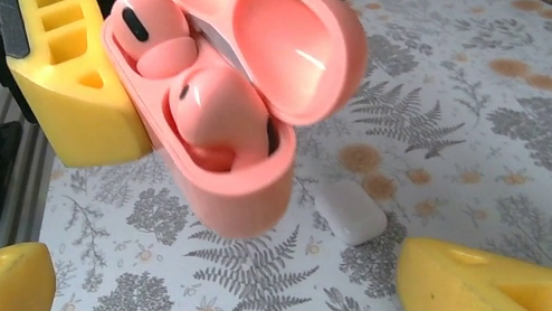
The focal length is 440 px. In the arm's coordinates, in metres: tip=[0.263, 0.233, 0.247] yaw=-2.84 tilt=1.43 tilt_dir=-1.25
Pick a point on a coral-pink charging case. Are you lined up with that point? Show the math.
Coral-pink charging case: pixel (297, 39)
Spot straight below the gripper: (225, 261)
Offset right in the image ≈ 0.019 m
Offset up in the image ≈ 0.010 m
Image right, in the arm's axes = (cos(yaw), sin(yaw)) = (cos(-2.84), sin(-2.84)) = (-0.955, -0.297)
Image up, in the arm's axes = (-sin(yaw), cos(yaw)) = (0.297, -0.955)
Move = offset right * image right + offset up * image up = 0.019 * (-0.955, -0.297) + 0.010 * (0.297, -0.955) = (-0.015, -0.015) m
New position = tip + move = (0.263, 0.233) + (-0.015, -0.015) = (0.248, 0.218) m
Distance to move = sqrt((-0.015)^2 + (-0.015)^2) = 0.021 m
Lined up (within 0.02 m)? 0.021 >= 0.02, so no
